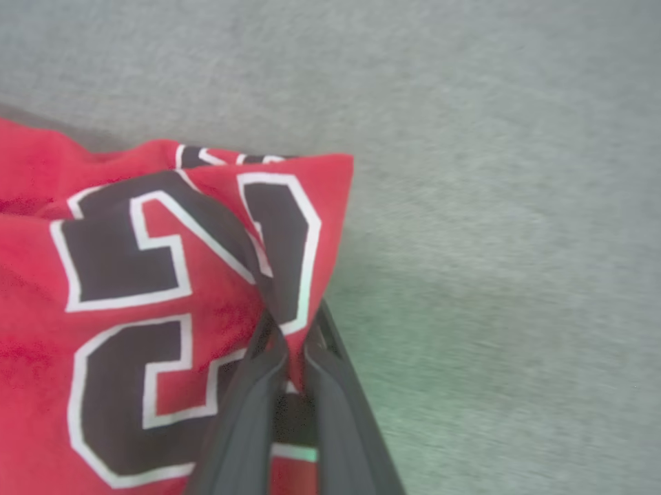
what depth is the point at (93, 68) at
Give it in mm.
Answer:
117 millimetres
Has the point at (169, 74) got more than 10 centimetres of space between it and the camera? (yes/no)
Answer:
Yes
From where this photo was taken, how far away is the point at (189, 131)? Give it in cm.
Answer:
12.0 centimetres
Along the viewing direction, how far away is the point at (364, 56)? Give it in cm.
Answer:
13.2 centimetres
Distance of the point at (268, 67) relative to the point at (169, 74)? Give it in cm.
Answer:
3.8 centimetres
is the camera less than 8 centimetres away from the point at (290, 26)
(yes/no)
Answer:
No
